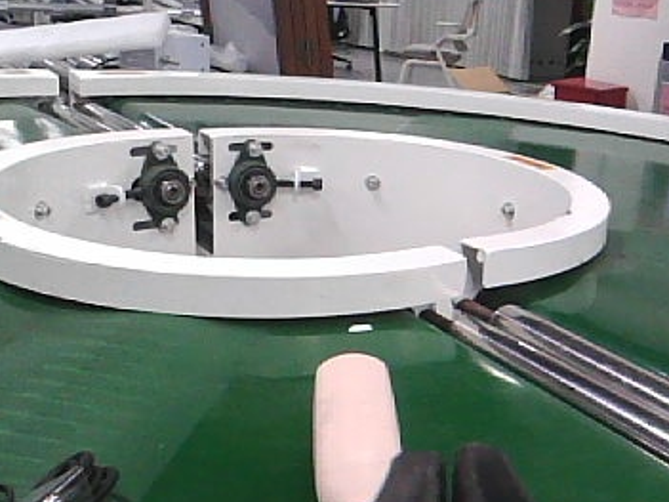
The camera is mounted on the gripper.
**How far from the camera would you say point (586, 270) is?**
33.3 in

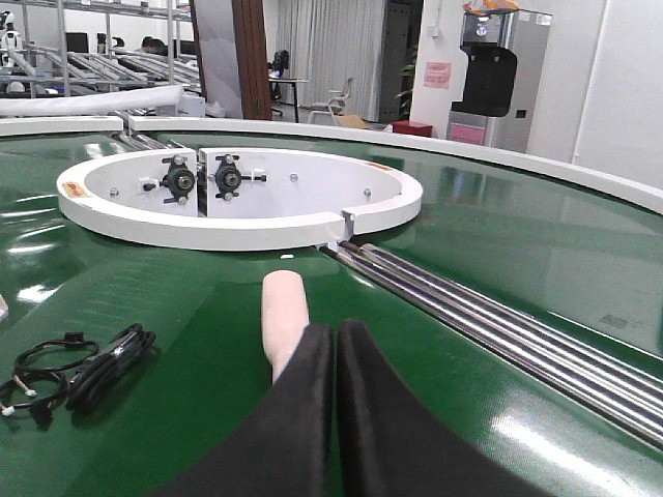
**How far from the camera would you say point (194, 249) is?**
26.3 in

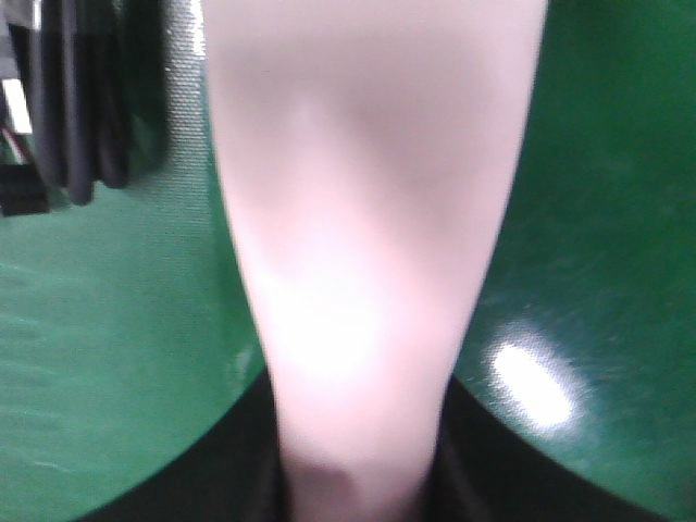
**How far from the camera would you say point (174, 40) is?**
5.7 in

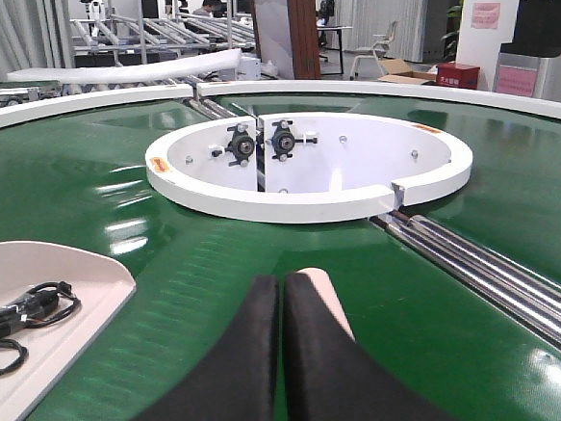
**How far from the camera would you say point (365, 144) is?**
46.4 in

